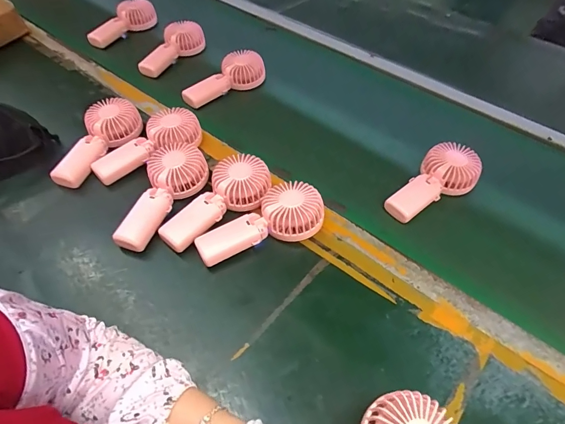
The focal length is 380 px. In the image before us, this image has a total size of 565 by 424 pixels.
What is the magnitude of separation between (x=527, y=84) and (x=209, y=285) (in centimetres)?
164.4

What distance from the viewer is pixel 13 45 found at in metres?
0.76

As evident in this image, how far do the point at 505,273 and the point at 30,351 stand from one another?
0.60m

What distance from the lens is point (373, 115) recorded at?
0.74 m

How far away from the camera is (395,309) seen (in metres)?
0.47

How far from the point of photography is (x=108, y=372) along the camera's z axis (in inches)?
13.46

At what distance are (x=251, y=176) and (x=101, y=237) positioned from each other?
9.00 inches

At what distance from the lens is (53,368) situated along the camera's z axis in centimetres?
28.3

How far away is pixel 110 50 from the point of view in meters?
0.86

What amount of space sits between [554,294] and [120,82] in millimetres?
815

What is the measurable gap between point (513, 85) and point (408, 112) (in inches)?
45.91

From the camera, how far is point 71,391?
33.0 centimetres

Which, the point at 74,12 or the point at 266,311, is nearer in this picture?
the point at 266,311

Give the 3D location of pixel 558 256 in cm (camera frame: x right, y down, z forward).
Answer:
(39.4, 6.3, 53.7)

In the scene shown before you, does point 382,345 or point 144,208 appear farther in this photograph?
point 144,208

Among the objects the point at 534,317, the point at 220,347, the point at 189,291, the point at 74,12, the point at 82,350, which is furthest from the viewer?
the point at 74,12

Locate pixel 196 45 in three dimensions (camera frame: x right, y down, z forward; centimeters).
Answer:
(-18.9, -36.5, 82.2)

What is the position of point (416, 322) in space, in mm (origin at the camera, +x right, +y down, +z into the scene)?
(165, 136, 461)

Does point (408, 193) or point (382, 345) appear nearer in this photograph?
point (382, 345)

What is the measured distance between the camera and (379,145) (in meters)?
0.75

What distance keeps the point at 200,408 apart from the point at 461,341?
1.013 feet

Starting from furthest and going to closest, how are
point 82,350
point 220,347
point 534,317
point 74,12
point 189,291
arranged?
point 74,12
point 534,317
point 189,291
point 220,347
point 82,350

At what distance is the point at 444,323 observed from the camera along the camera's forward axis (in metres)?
0.46
